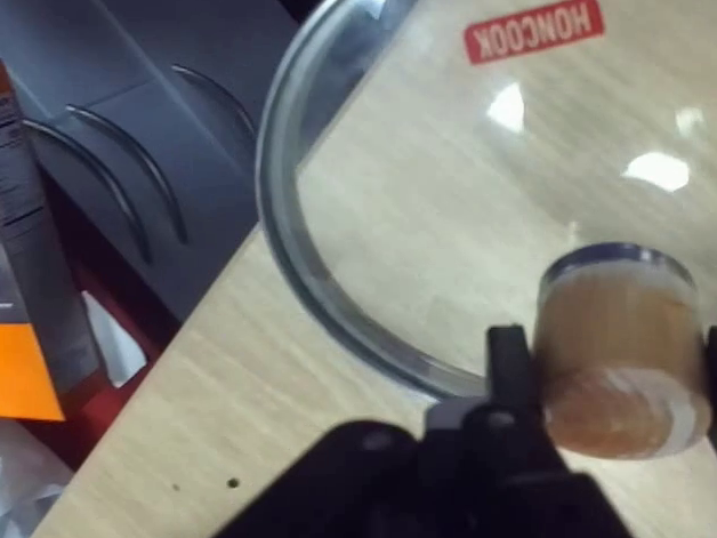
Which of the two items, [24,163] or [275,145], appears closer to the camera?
[275,145]

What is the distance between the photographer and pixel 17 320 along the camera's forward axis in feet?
2.116

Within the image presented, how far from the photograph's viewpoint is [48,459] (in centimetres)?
73.4

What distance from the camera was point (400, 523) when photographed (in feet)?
0.379

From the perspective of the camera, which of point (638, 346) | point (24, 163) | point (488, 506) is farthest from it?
point (24, 163)

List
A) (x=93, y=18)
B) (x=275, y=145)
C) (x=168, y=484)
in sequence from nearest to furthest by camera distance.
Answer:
1. (x=275, y=145)
2. (x=168, y=484)
3. (x=93, y=18)

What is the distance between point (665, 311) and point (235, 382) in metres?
0.262

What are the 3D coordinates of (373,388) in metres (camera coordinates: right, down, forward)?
(0.007, 0.051, 0.357)

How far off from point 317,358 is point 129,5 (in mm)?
651

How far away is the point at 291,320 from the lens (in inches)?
14.09

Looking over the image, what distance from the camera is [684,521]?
0.324 m

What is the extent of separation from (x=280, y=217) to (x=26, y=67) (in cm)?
62.0

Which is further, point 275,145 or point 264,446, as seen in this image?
point 264,446

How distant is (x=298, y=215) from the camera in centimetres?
20.6

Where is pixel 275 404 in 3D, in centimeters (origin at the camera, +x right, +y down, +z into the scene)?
(-3.6, 6.1, 38.2)

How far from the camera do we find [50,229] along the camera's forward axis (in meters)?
0.657

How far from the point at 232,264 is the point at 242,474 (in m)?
0.111

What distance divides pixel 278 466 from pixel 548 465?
30.3cm

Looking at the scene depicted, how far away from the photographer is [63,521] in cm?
47.4

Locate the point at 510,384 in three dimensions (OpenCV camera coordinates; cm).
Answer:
(2.5, 1.9, 13.7)

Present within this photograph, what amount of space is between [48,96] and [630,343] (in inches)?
27.19

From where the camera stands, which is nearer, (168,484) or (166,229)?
(168,484)

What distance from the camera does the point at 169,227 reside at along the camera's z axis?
0.759 m
